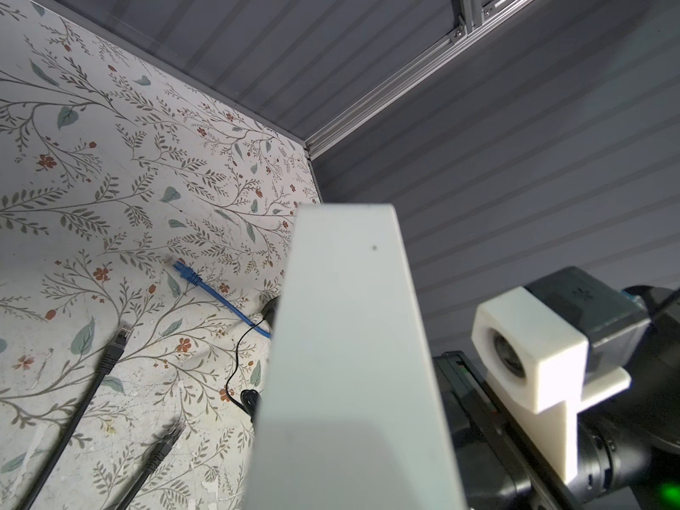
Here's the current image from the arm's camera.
[request] how far apart pixel (511, 273) and pixel (228, 487)
Measure in cm.
[reply] 58.4
[request] What's the as-the-crow-flies distance from pixel (456, 139) to pixel (608, 417) in cm?
[reply] 59.0
[request] Of the two, pixel (260, 290) and pixel (511, 273), which one is farther back?
[reply] pixel (511, 273)
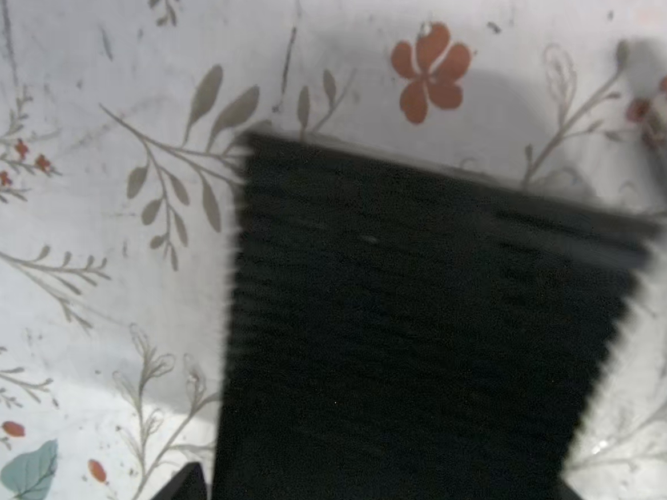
[request] how far apart pixel (165, 380) and pixel (19, 198)
Measure in cm.
[reply] 6.0
[request] What's the as-the-crow-flies distance from pixel (29, 315) to pixel (322, 18) in cm?
[reply] 11.4
[request] Of the two, pixel (634, 99) and pixel (29, 315), which one is farther back?
[reply] pixel (29, 315)
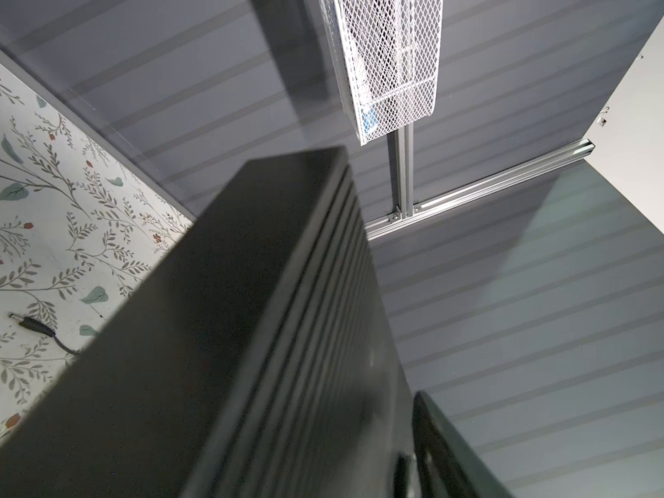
[request] how far apart pixel (50, 111) and pixel (253, 84)
Measure in cm.
[reply] 25.0
[request] What's the as-the-crow-flies distance from pixel (545, 378) to pixel (635, 296) in cm?
[reply] 24.9
[request] Of the two, pixel (50, 111) and pixel (608, 380), which one is farther back?
[reply] pixel (608, 380)
